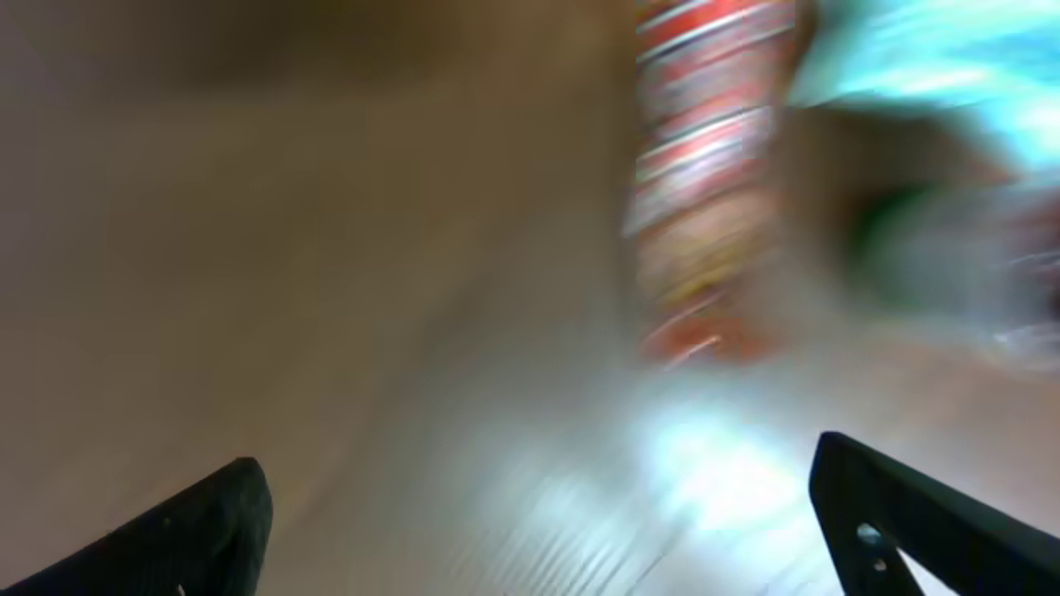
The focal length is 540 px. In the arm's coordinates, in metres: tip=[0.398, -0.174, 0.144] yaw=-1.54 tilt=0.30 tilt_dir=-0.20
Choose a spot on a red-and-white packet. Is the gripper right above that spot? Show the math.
Red-and-white packet: pixel (704, 184)
Spot straight below the gripper: (502, 324)
Gap right in the image ≈ 0.091 m
Gap up in the image ≈ 0.065 m
Image right, in the arm's axes = (cos(yaw), sin(yaw)) = (cos(-1.54), sin(-1.54)) = (0.031, -1.000)
Image up, in the arm's axes = (-sin(yaw), cos(yaw)) = (1.000, 0.031)
Move = gap right × image right + gap up × image up = 0.091 × (0.031, -1.000) + 0.065 × (1.000, 0.031) = (0.068, -0.089) m
New position = tip + move = (0.398, -0.174) + (0.068, -0.089) = (0.466, -0.263) m
Distance to move = √(0.068² + (-0.089)²) = 0.112 m
Lined up (within 0.02 m)? 0.112 ≥ 0.02, so no
